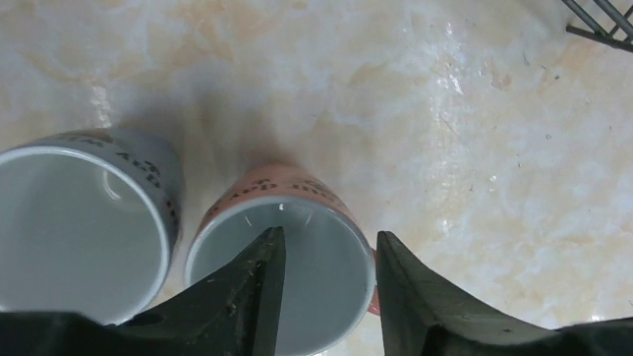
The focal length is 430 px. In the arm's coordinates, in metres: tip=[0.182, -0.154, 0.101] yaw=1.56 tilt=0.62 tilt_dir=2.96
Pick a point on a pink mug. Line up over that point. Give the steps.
Pink mug: at (278, 197)
Where the gripper would land: (307, 180)
Error right in the picture ≈ -0.016 m
Error up in the picture ≈ 0.017 m (measured in the arm's xy plane; from this camera angle, the point appears below the landing spot)
Picture right, in the arm's axes = (cos(yaw), sin(yaw)) = (cos(1.56), sin(1.56)) = (0.011, 1.000)
Picture up, in the arm's axes = (-sin(yaw), cos(yaw)) = (-1.000, 0.011)
Move = error right · picture right + error up · picture up = -0.016 · (0.011, 1.000) + 0.017 · (-1.000, 0.011) = (-0.017, -0.016) m
New position = tip + move = (0.182, -0.154) + (-0.017, -0.016) = (0.165, -0.170) m
Distance to move = √((-0.017)² + (-0.016)²) = 0.023 m
Lined up before the move (within 0.02 m)? 0.023 ≥ 0.02, so no
